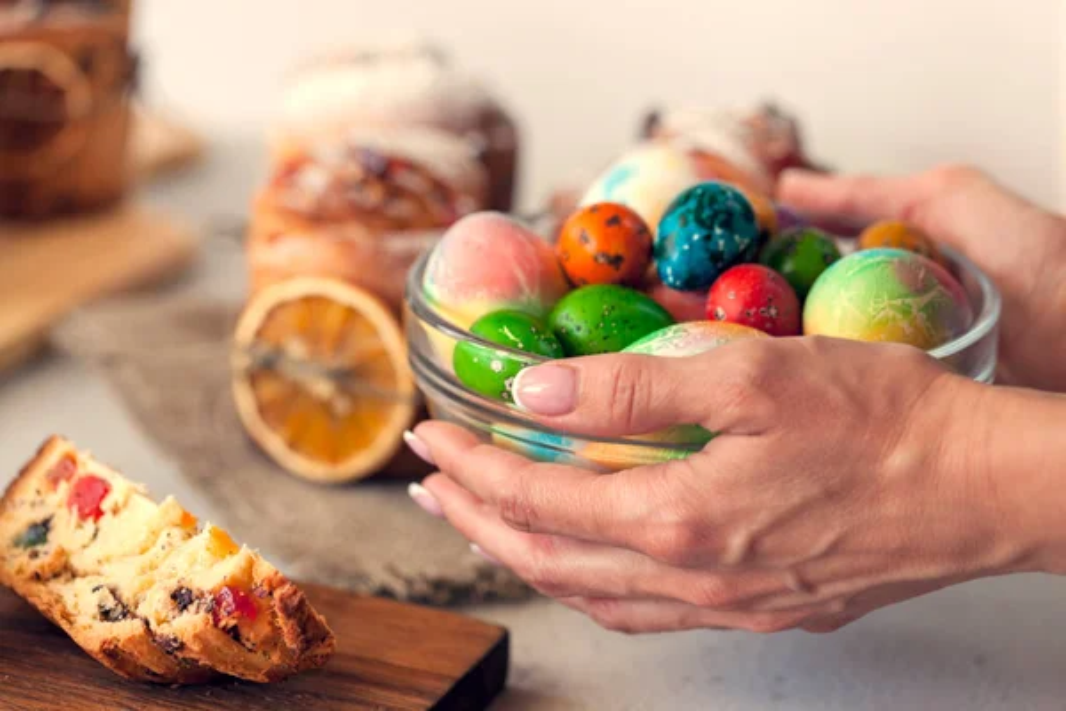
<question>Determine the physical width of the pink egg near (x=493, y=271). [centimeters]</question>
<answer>4.3 cm</answer>
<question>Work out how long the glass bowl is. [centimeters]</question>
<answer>17.1 cm</answer>
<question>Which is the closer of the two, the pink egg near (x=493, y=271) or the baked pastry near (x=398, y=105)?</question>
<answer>the pink egg</answer>
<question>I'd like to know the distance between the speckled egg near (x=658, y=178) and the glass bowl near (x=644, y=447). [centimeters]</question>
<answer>12.8 cm</answer>
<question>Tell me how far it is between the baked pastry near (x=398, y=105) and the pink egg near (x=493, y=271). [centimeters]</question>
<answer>29.4 cm</answer>
